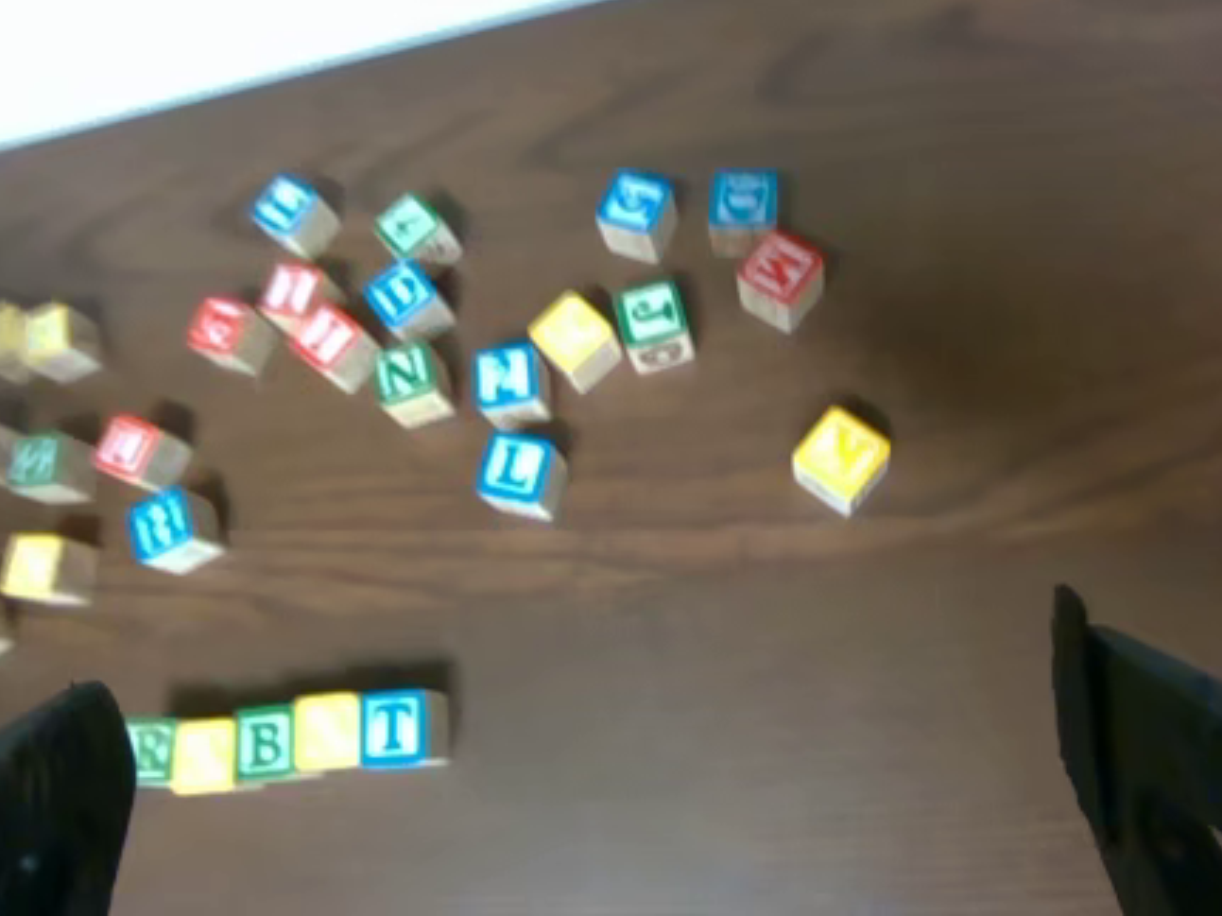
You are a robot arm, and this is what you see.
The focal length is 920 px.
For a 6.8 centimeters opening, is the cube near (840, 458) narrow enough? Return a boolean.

True

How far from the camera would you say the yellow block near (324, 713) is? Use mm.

404 millimeters.

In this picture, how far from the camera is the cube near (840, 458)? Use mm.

389 millimeters.

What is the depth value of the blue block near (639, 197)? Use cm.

45.9 centimeters.

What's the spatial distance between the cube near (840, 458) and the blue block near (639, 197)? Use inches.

6.5 inches.

